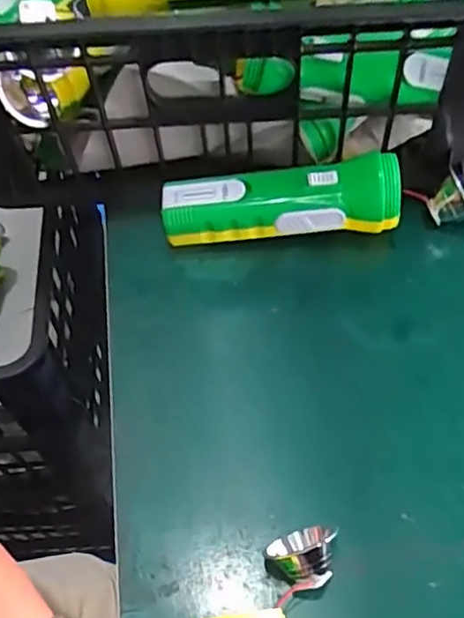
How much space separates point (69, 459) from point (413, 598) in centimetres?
44.5

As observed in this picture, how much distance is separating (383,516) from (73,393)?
0.38m

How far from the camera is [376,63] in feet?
1.38

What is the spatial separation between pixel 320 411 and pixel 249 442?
5.1 cm

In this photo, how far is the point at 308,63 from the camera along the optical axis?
42.0 cm

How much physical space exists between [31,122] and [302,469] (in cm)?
29.1

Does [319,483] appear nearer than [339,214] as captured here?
Yes

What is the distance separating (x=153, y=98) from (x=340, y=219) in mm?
148

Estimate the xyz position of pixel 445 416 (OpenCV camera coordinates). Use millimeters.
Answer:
(136, 69, 378)

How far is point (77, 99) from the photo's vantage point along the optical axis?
45.7cm

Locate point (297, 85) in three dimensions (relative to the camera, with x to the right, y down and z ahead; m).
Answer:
(0.044, -0.138, 0.433)

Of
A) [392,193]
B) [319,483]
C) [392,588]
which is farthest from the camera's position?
[392,193]

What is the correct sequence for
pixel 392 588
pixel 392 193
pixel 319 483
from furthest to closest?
pixel 392 193
pixel 319 483
pixel 392 588

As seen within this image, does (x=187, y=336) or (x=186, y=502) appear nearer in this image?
(x=186, y=502)

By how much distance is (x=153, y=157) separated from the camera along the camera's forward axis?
49.0 centimetres

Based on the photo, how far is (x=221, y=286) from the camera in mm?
459

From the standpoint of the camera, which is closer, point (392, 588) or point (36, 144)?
point (392, 588)

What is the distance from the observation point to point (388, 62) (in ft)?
1.38

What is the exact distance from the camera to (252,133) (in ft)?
1.54

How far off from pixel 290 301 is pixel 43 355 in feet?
0.73

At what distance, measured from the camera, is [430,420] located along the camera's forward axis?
376 mm

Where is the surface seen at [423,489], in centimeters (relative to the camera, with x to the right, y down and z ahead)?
(11.6, 10.9, 35.1)

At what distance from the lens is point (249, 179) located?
0.46 meters
